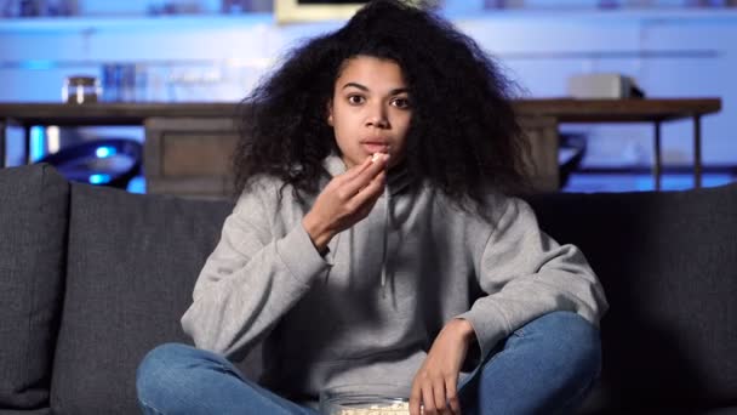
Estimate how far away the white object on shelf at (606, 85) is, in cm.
357.0
